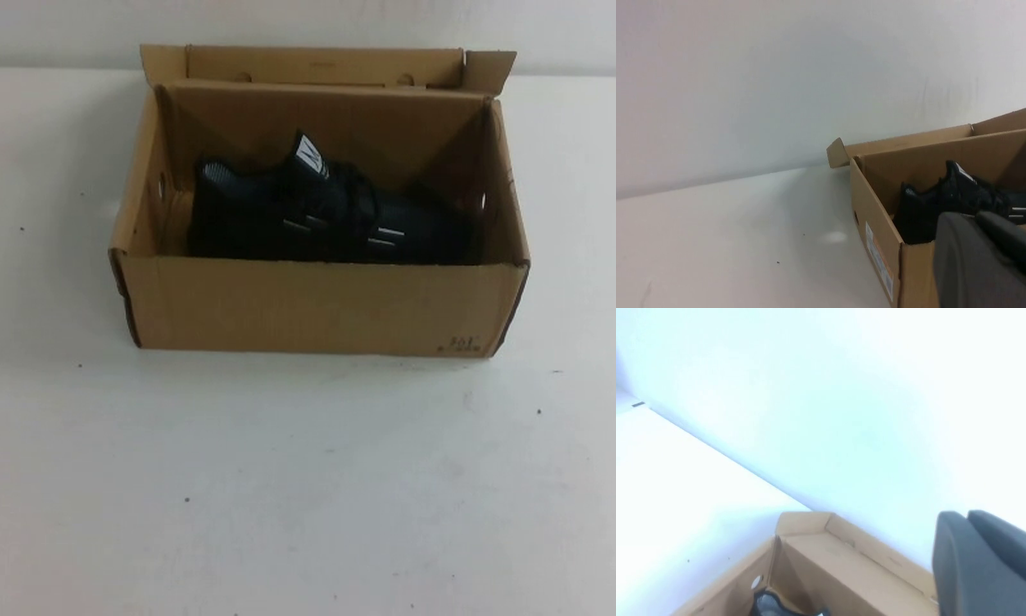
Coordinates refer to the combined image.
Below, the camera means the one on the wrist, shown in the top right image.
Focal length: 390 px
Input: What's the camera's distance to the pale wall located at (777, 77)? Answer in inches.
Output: 29 inches
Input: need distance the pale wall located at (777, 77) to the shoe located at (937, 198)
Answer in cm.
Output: 37 centimetres
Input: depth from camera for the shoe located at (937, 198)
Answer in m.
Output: 0.56 metres
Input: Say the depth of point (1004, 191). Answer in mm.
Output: 585 millimetres
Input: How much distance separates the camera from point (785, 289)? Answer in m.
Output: 0.54 metres
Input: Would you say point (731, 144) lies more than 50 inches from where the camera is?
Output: no
